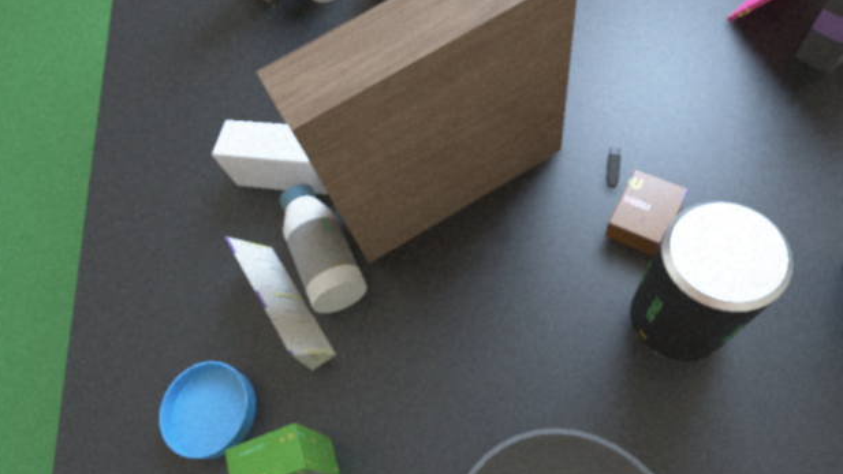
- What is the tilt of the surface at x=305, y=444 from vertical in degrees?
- 1 degree
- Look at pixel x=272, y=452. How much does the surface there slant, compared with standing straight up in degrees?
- 90 degrees
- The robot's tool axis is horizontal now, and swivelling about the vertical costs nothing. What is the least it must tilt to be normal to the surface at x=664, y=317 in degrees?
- 0 degrees
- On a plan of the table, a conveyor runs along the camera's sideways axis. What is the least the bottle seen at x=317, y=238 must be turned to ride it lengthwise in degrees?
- 65 degrees
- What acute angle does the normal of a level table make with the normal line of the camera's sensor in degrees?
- 27 degrees
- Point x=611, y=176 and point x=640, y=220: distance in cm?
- 5.5cm
